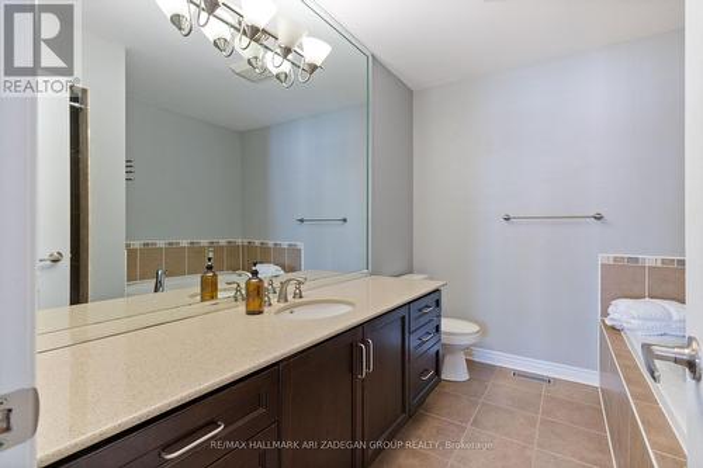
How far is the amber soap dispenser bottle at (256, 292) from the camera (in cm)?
141.5
